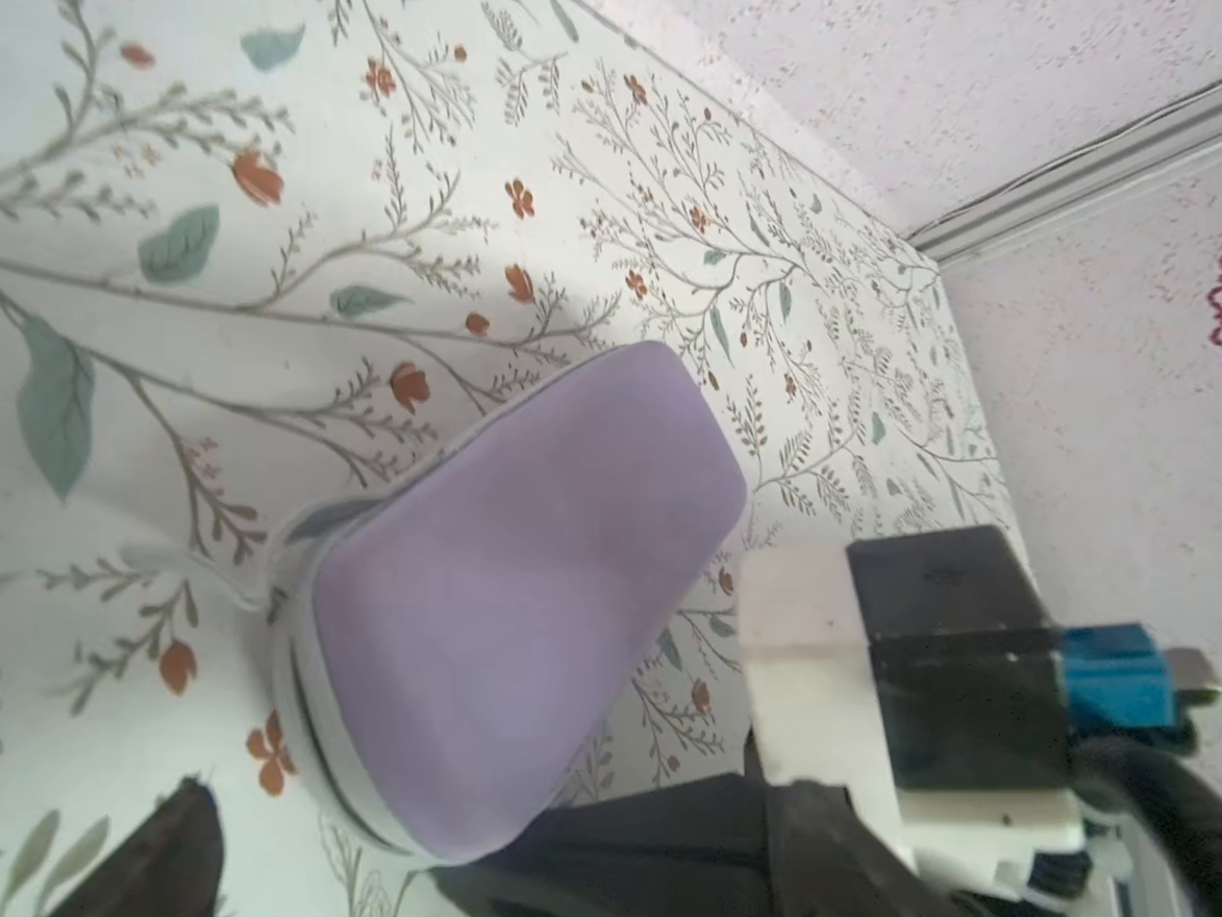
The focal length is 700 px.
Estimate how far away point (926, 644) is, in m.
0.101
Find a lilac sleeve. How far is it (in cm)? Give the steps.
Location: (517, 602)
Edge pixels: (433, 461), (588, 738)
Apparent size = √((588 - 433)² + (738 - 461)²) = 317 px
True size ≈ 7.1 cm
Distance from the camera = focal length · true size / apparent size = 700 · 7.1 / 317 = 15.7 cm
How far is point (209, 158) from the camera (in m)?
0.191
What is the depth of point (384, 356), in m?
0.210
